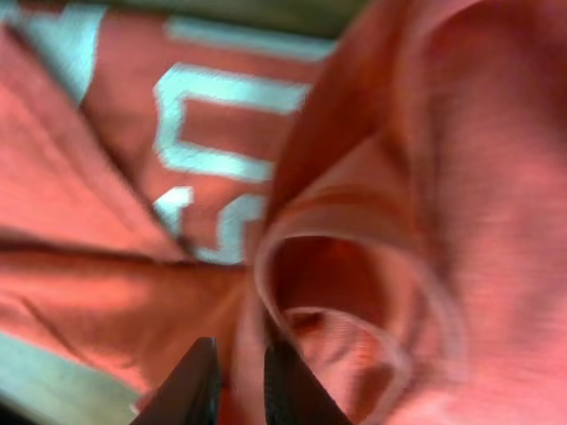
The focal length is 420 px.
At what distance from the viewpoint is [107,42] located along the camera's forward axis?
0.11 m

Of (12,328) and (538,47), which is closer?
(538,47)

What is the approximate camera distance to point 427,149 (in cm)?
9.6

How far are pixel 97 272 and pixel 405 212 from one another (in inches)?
4.13

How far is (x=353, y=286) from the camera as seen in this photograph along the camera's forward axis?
4.22 inches

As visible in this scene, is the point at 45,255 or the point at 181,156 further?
the point at 45,255

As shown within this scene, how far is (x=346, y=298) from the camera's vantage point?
106 mm

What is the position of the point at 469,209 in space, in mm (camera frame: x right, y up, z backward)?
(41, 1, -96)

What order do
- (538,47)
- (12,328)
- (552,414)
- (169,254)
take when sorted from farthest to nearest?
(12,328)
(169,254)
(552,414)
(538,47)

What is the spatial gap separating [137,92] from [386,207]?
7.5cm

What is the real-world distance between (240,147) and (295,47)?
1.16 inches

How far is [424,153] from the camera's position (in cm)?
9.6

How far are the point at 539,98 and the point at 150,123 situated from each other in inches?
3.71

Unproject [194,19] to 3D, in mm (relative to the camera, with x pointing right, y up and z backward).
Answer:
(-24, 53, -111)

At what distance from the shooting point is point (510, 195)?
0.305 feet

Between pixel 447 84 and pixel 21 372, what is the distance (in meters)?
0.29

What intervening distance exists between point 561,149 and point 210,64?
82 millimetres

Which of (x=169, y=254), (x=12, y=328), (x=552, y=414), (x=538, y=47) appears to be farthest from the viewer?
(x=12, y=328)

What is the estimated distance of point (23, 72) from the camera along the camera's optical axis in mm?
109

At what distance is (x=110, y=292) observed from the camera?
0.14m

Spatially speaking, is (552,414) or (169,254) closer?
(552,414)

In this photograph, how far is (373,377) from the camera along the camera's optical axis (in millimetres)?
117

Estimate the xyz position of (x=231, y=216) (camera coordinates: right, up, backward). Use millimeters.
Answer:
(-16, -1, -124)
